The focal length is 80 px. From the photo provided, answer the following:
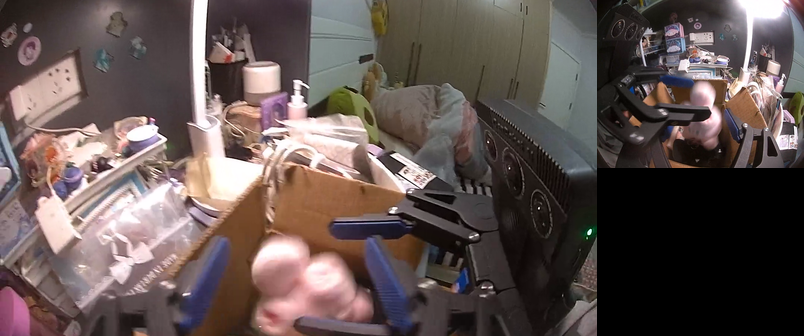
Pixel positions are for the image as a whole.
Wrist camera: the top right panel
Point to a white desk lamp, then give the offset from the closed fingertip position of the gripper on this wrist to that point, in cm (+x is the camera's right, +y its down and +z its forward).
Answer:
(747, 54), offset (21.9, -19.5, 17.4)

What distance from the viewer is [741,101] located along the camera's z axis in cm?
13.9

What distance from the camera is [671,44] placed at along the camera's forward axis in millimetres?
361

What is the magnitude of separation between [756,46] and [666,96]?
57.3 cm

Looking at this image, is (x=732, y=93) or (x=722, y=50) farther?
(x=722, y=50)

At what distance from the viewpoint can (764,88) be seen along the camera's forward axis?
131 millimetres

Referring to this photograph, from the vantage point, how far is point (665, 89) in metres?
0.183

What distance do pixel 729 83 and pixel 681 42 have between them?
0.353 meters

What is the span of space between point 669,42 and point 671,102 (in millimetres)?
337

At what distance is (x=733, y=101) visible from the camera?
0.163m

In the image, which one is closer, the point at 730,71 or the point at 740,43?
the point at 740,43

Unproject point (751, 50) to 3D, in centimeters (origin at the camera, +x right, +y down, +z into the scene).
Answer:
(33.4, -25.0, 39.9)

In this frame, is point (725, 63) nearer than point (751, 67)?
Yes

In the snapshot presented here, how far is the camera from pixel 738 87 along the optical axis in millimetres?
320

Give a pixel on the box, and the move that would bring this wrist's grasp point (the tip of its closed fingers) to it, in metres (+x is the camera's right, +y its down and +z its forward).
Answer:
(743, 108), offset (0.076, 0.000, -0.004)

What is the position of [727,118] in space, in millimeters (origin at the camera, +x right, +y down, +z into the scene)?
(37, 42, 99)

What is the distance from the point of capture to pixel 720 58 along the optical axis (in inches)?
14.14

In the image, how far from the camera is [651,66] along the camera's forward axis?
1.961 feet

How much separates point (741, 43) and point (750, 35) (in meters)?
0.176

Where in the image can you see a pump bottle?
(780, 84)
